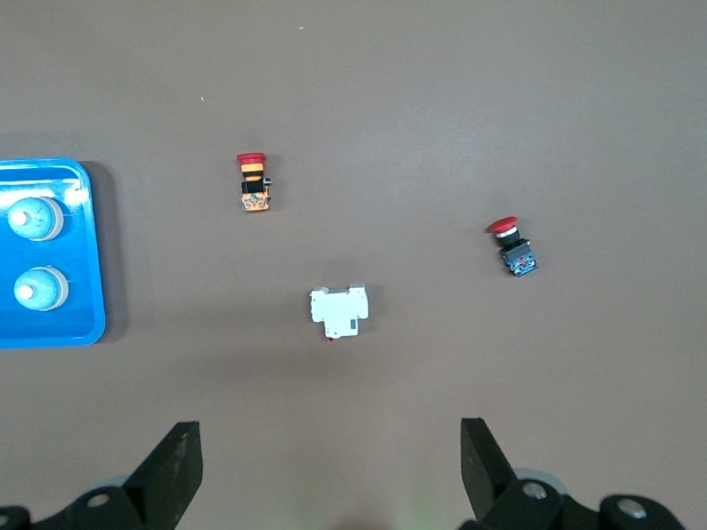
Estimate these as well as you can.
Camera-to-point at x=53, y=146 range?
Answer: ~63.0 centimeters
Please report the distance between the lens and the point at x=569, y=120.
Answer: ~59.9 centimeters
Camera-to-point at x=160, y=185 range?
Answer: ~63.1 centimeters
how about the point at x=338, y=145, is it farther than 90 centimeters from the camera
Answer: no
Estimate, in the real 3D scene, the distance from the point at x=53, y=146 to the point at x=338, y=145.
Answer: ~40.7 centimeters
